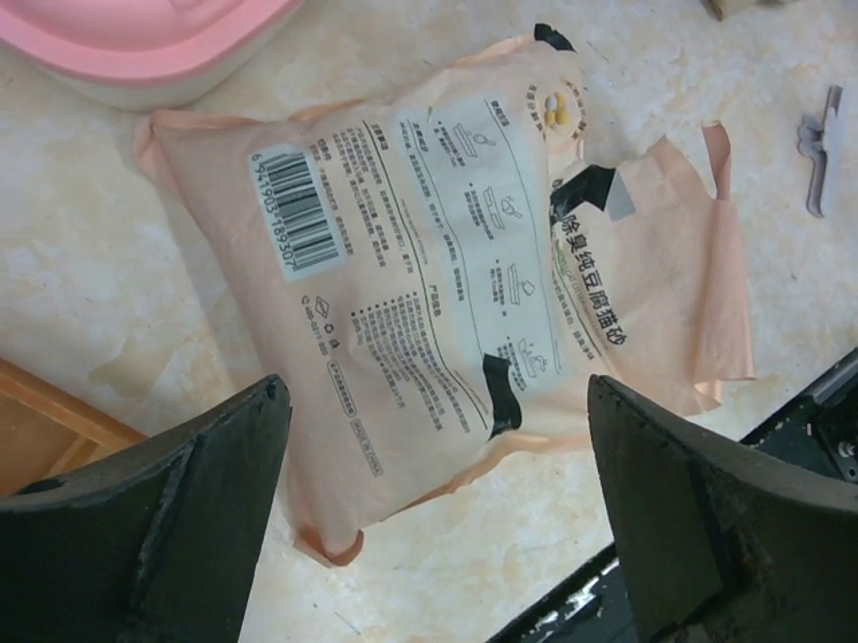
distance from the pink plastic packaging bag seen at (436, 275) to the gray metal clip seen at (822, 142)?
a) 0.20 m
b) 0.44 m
b
